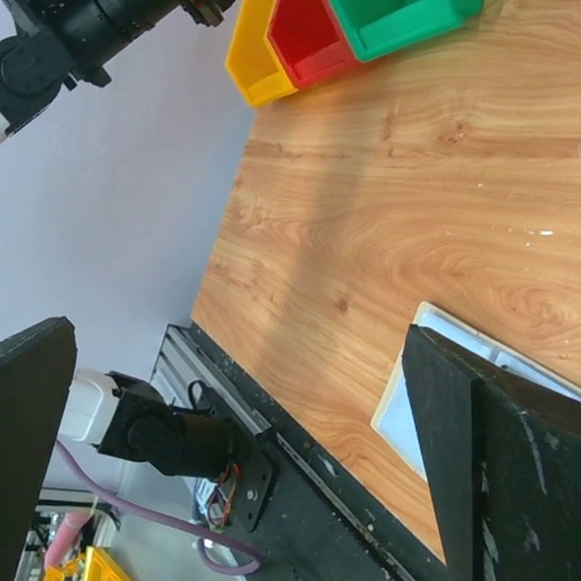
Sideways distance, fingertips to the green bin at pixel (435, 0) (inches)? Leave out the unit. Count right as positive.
5.4
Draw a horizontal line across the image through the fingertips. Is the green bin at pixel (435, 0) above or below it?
above
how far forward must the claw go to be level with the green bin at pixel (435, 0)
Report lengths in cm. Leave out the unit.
33.8
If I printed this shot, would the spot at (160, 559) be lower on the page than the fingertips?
yes
